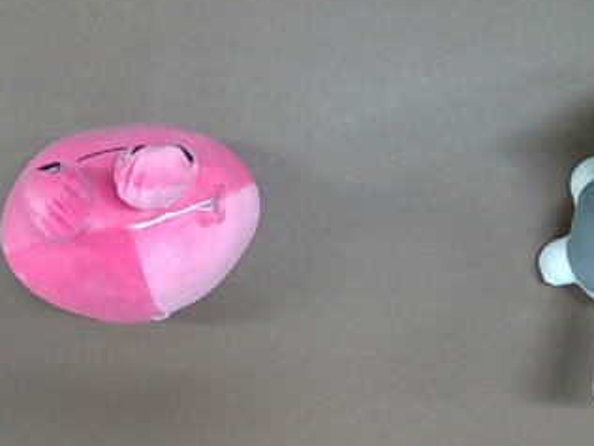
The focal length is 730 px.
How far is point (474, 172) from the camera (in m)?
0.612
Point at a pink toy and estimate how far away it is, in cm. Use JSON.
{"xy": [128, 221], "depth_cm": 46.7}
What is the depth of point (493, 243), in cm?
62.0
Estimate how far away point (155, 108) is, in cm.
60.8
